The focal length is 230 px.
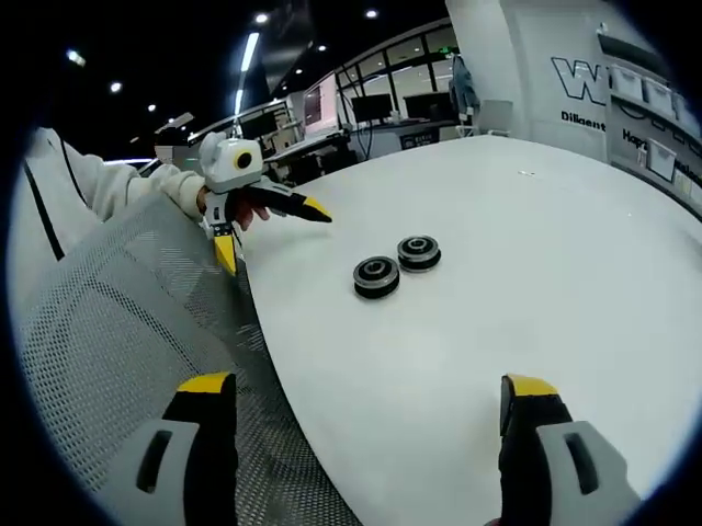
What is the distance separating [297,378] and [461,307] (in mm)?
142

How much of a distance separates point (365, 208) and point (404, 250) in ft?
0.58

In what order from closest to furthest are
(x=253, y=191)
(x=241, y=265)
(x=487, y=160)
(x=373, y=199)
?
(x=253, y=191) < (x=241, y=265) < (x=373, y=199) < (x=487, y=160)

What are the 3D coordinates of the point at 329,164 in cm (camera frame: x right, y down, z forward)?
(-41.3, -131.0, 269.7)

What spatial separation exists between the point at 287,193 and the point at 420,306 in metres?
0.23

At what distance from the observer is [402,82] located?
121.72 inches

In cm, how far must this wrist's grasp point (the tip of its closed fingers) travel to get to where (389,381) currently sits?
2.7

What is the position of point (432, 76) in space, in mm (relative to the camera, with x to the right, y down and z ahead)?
(1090, -2998, 2551)

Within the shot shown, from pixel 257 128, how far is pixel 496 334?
411.5 cm

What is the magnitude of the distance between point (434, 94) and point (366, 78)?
208.3 centimetres

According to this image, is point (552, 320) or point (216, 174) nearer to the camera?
point (552, 320)

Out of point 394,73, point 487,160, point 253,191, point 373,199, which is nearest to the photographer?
point 253,191

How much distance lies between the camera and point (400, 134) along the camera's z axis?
6.347 ft

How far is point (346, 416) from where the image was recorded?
0.421 feet

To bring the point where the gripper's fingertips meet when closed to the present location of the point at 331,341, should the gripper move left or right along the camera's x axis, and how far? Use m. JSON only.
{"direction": "left", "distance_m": 0.029}

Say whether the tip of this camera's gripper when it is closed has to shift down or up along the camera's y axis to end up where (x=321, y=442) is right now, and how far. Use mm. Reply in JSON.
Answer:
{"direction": "down", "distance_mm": 48}

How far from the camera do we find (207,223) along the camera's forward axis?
0.23 metres

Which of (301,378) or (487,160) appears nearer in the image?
(301,378)

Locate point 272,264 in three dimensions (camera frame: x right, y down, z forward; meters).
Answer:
(-0.124, -0.006, 0.304)

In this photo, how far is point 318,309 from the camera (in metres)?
0.21

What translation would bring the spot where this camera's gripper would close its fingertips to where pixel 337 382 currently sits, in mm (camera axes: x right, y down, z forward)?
(-22, 19, 25)

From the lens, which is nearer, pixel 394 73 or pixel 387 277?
pixel 387 277

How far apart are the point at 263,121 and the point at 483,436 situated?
165.53 inches

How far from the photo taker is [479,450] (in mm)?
89

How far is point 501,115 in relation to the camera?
1567 mm

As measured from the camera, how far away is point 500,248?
0.22 m

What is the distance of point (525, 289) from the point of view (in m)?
0.17
